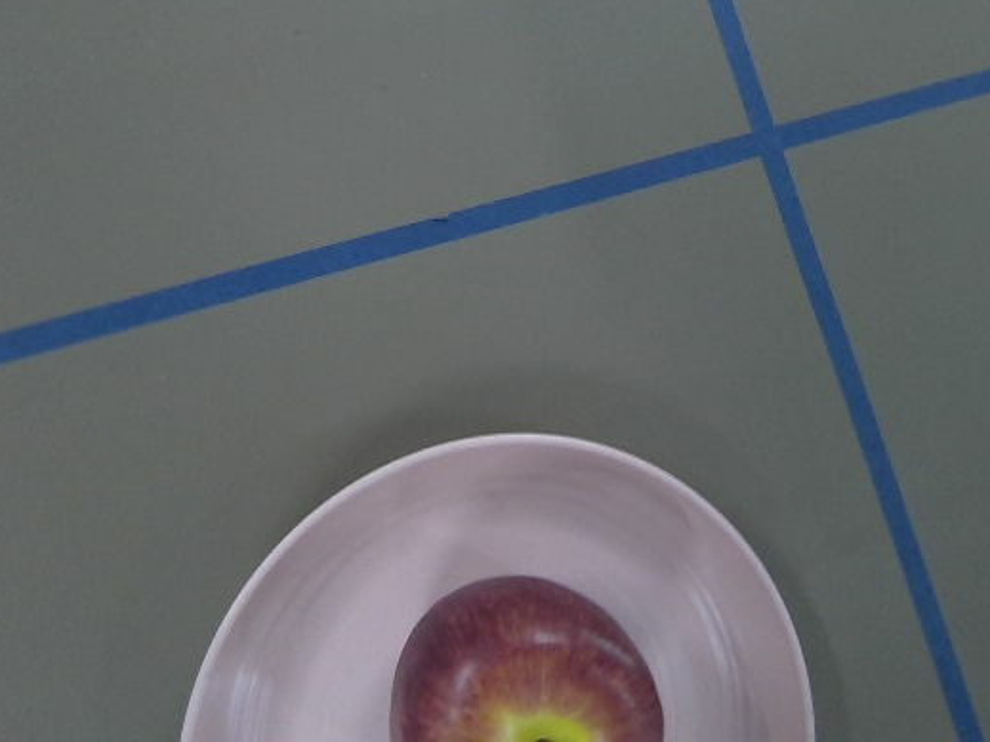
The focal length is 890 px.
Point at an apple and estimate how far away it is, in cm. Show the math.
Location: (512, 660)
Opposite edges: (399, 659), (641, 659)
Size in the image = 641 - 399 = 242 px
Real size: about 6.9 cm
Depth = focal length * real size / size in the image = 890 * 6.9 / 242 = 25.4 cm
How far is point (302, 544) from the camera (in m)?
0.274
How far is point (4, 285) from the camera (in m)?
0.288
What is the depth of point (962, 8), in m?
0.381
